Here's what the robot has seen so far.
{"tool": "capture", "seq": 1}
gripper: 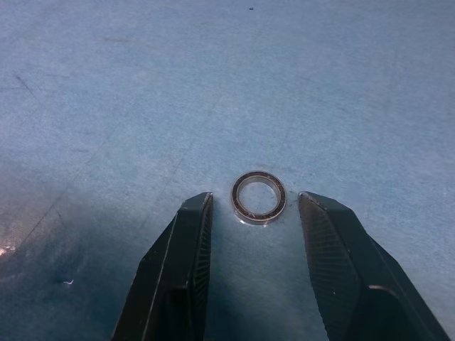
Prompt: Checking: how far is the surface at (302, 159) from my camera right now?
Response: Roughly 4.7 inches.

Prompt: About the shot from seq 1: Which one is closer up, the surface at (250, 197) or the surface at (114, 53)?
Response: The surface at (250, 197).

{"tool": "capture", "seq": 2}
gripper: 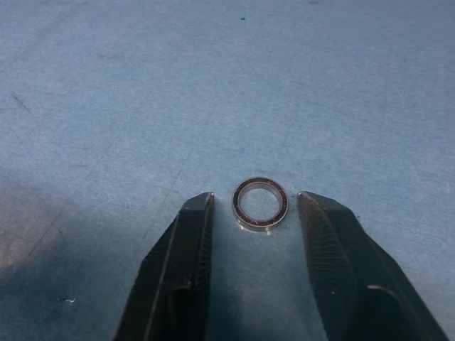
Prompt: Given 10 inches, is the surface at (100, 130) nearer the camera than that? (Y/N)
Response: Y

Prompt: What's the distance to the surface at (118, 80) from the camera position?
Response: The camera is 6.0 inches from the surface at (118, 80).

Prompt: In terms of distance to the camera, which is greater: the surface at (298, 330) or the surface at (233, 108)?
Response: Probably the surface at (233, 108).

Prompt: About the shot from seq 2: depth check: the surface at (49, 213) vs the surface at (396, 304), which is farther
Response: The surface at (49, 213) is further.

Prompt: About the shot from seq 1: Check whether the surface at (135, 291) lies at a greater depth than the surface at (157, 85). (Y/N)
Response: N

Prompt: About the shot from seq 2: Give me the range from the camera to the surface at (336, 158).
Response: It's roughly 4.6 inches from the lens.

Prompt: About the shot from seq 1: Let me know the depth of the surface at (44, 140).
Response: Somewhere near 4.9 inches.

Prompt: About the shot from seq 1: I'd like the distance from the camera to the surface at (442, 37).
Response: Roughly 6.5 inches from the viewpoint.

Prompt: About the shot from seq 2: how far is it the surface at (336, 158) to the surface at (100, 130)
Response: ~4.2 inches

